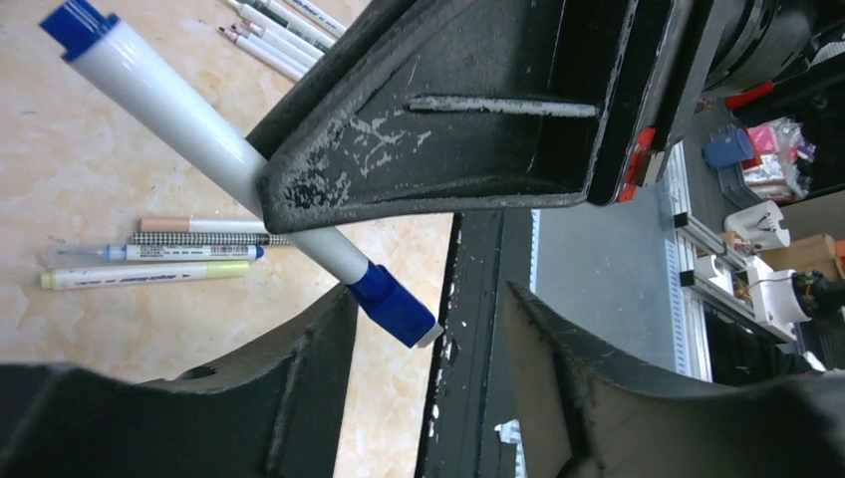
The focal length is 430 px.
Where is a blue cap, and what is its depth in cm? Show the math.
Location: (395, 309)
Edge pixels: (376, 322), (407, 290)
Apparent span = √((407 - 376)² + (322 - 290)²) = 45 px
Actual span ≈ 1.2 cm
Depth = focal length × actual span / apparent span = 430 × 1.2 / 45 = 11.5 cm
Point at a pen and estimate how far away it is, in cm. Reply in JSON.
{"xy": [80, 278], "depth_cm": 27.1}
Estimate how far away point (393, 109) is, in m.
0.085
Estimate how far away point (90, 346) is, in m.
0.273
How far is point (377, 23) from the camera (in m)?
0.092
